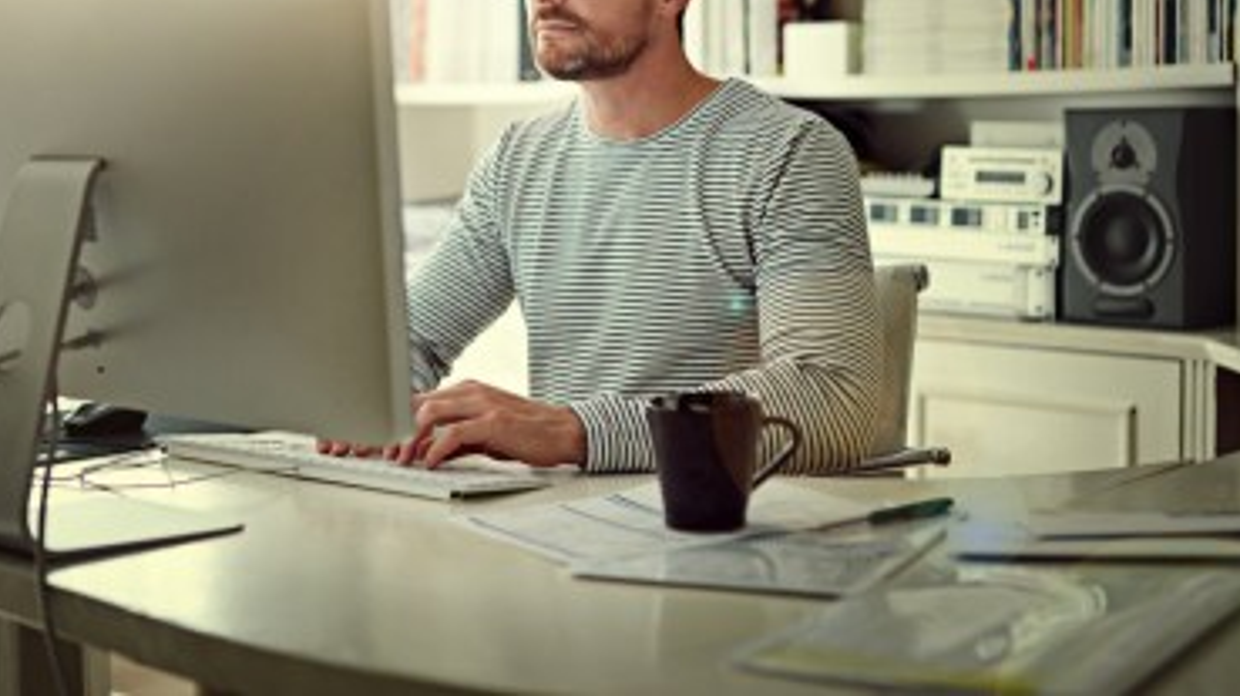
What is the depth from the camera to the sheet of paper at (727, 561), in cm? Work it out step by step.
Edges: (573, 568), (904, 561)
True size across the view ≈ 21.9 cm
Apparent size = √((904 - 573)² + (568 - 561)²) = 331 px
Focal length ≈ 1920 px
Depth = focal length × true size / apparent size = 1920 × 21.9 / 331 = 127.0 cm
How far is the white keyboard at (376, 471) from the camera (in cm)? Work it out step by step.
Edges: (158, 441), (538, 488)
True size across the view ≈ 32.3 cm
Apparent size = √((538 - 158)² + (488 - 441)²) = 383 px
Depth = focal length × true size / apparent size = 1920 × 32.3 / 383 = 161.9 cm
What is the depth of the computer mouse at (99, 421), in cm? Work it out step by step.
Edges: (62, 422), (147, 417)
True size across the view ≈ 8.1 cm
Apparent size = √((147 - 62)² + (422 - 417)²) = 85 px
Depth = focal length × true size / apparent size = 1920 × 8.1 / 85 = 183.0 cm
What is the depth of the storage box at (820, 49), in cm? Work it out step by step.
Edges: (781, 48), (859, 48)
True size across the view ≈ 14.3 cm
Apparent size = 859 - 781 = 78 px
Depth = focal length × true size / apparent size = 1920 × 14.3 / 78 = 352.0 cm
